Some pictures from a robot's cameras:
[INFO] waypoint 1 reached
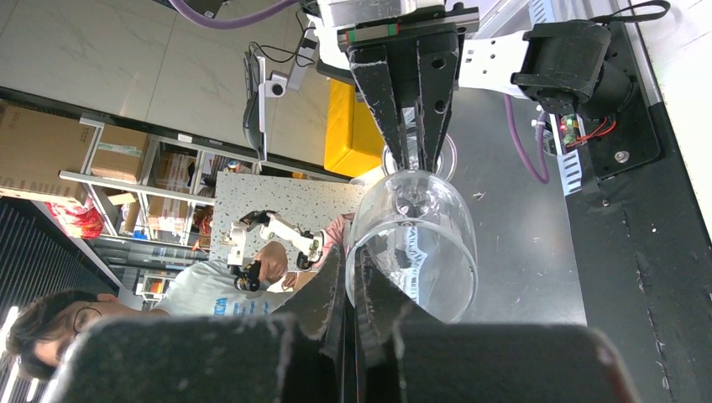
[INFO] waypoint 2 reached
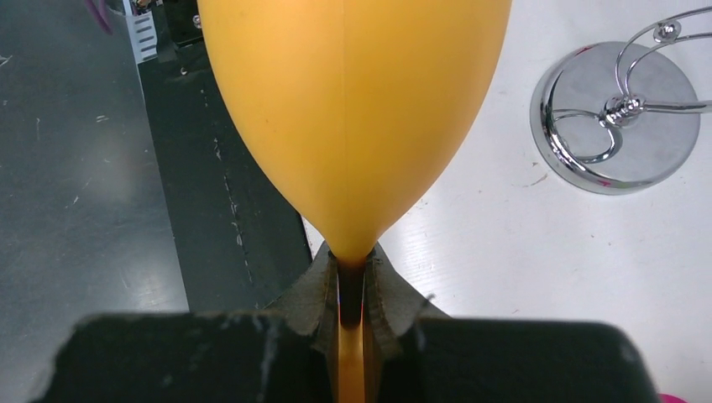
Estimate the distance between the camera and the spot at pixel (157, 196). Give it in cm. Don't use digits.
Thirty-seven centimetres
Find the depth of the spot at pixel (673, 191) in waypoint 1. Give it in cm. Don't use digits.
Thirty-seven centimetres
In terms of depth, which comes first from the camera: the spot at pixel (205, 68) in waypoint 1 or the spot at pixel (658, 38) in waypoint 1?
The spot at pixel (658, 38) in waypoint 1
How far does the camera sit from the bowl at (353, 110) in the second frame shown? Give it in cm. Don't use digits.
Eight centimetres
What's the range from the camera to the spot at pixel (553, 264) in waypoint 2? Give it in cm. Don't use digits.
Thirty-four centimetres
